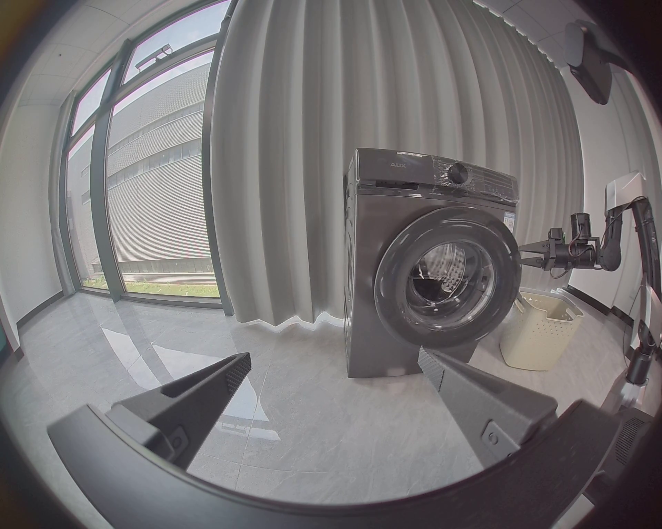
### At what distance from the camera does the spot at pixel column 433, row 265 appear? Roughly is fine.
53 centimetres.

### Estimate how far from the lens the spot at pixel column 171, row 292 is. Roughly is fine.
124 centimetres.

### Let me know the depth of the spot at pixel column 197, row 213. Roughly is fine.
101 centimetres.

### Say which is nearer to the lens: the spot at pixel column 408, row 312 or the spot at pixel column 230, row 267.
The spot at pixel column 408, row 312.

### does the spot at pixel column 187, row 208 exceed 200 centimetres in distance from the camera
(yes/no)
No.

